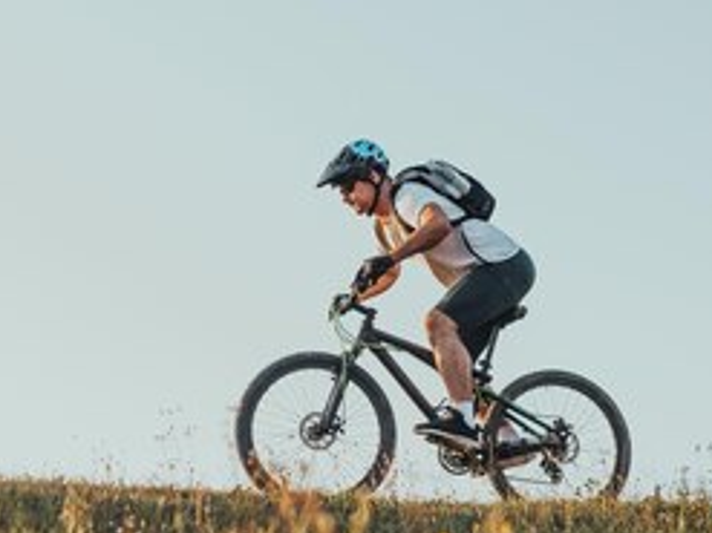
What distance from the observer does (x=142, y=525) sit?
7.88m

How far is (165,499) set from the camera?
933cm

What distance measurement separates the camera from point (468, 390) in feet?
38.4

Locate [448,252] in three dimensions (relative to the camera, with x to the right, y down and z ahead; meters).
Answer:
(0.71, -0.10, 11.71)

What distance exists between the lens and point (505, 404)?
11.9 meters

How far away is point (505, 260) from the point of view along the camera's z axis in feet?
38.6

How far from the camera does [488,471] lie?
11.8 metres

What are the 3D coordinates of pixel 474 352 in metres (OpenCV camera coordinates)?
(0.94, 0.70, 12.03)

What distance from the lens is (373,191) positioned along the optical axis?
12.0m

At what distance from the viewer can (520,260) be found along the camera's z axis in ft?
39.1

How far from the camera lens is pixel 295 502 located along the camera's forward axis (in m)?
9.37

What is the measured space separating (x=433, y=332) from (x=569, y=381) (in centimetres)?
135

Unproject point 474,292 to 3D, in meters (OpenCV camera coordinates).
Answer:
(0.90, 0.21, 11.63)
